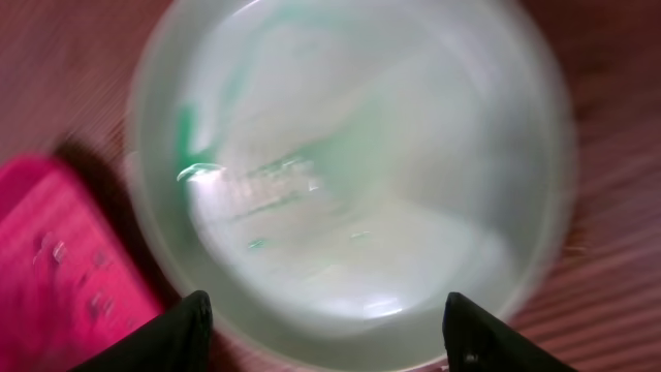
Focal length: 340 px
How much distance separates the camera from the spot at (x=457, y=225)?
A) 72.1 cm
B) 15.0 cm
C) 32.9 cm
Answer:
B
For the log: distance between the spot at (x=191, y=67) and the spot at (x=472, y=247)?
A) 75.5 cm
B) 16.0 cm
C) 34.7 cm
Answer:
B
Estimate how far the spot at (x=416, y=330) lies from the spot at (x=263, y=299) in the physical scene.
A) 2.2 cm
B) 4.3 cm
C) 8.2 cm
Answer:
C
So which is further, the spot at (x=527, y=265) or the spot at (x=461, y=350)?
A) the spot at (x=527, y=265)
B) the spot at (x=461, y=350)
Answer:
A
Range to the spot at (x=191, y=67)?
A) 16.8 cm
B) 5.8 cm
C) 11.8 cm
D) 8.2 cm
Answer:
A
